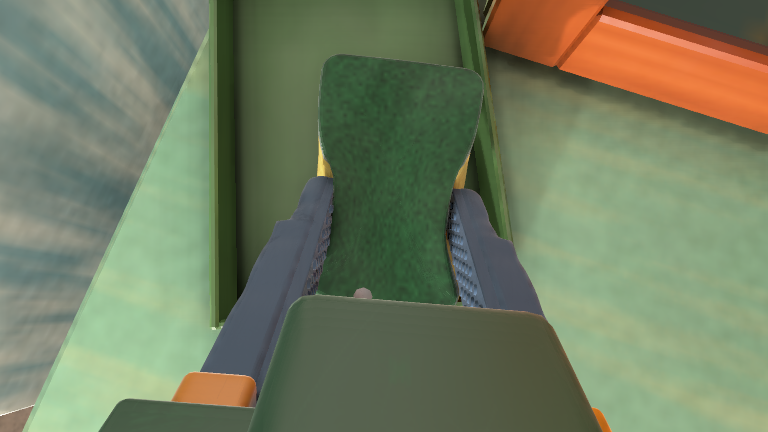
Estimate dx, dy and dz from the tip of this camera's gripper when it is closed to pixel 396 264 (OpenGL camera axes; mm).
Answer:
(1, -23, 15)

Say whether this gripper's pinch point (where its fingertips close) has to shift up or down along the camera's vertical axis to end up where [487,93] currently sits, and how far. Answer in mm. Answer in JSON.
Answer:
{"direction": "up", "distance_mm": 56}

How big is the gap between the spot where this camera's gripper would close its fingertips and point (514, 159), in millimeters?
109

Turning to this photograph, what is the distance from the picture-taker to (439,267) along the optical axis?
15.0cm

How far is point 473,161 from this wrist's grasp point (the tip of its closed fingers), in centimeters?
9.0

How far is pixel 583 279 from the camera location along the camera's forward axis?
234 millimetres

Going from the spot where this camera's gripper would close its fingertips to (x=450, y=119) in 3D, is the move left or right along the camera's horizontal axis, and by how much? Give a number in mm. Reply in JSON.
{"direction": "right", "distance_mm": 22}

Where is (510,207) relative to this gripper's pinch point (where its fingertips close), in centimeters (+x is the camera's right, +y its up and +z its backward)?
(6.8, -0.1, -7.2)

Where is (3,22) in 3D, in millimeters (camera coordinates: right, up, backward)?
(-227, 115, -256)

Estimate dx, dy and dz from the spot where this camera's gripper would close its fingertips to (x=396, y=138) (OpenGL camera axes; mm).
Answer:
(1, 24, 6)

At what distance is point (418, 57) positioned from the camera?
0.829ft

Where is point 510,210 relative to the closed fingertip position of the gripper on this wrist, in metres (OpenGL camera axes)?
(0.067, -0.002, -0.072)

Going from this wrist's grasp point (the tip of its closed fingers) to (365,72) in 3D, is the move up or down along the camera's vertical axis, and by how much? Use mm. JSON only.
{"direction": "up", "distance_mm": 51}

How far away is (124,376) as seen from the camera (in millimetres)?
214

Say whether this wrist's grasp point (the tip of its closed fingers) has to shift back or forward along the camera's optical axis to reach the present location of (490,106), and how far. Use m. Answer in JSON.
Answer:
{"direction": "forward", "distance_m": 0.046}

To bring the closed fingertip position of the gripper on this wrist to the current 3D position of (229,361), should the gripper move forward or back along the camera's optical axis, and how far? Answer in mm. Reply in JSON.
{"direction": "back", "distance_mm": 88}

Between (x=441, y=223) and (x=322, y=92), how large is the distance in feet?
0.221

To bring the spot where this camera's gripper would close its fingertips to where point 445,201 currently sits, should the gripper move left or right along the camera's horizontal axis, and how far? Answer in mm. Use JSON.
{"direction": "right", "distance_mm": 19}

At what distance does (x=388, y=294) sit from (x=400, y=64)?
0.293ft

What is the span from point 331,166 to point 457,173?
4.6 centimetres
